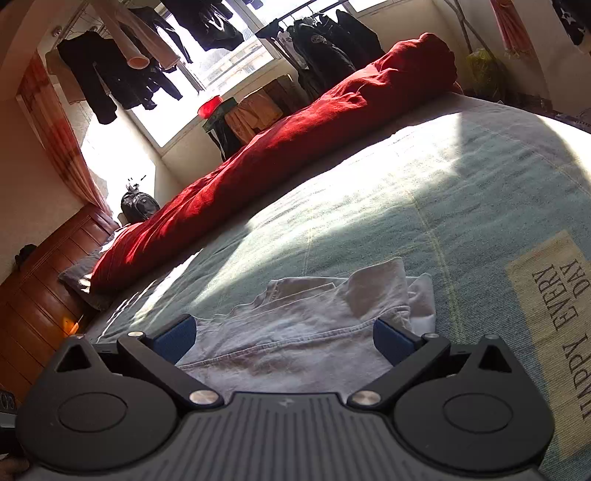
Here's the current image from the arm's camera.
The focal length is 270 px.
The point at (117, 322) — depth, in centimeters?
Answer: 79.5 centimeters
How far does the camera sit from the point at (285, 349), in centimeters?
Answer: 24.3 centimeters
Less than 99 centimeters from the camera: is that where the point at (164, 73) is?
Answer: no
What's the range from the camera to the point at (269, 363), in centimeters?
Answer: 24.2 centimeters
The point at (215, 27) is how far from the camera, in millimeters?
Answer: 1382 millimeters
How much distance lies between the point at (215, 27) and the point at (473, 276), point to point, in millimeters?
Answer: 2092 millimeters
